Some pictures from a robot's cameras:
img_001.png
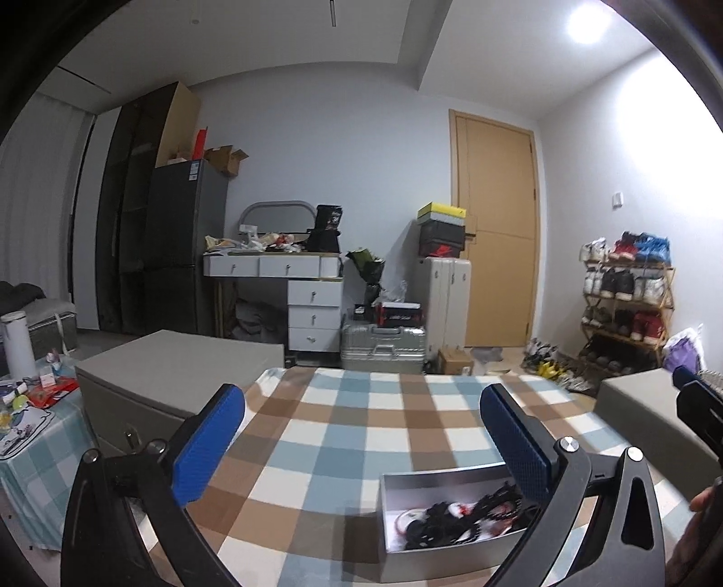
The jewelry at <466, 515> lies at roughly 0.21 m from the camera.
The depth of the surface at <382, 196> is 2.07 m.
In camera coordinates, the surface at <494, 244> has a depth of 2.16 m.
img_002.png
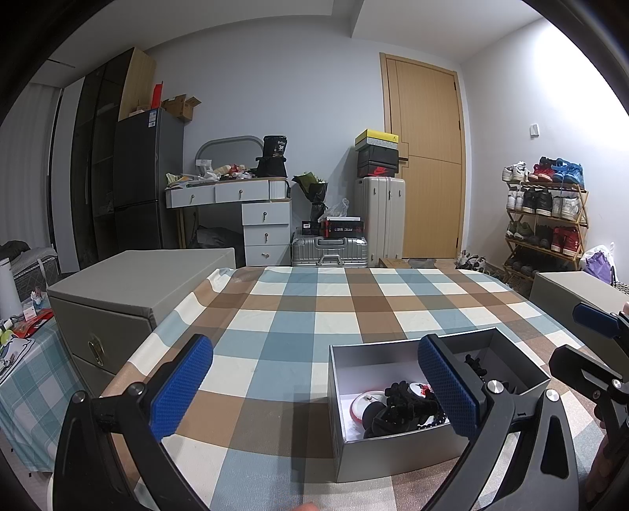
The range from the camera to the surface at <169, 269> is 0.44 m.
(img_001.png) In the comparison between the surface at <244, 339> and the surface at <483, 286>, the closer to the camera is the surface at <244, 339>.
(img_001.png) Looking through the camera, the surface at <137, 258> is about 1.65 m away.
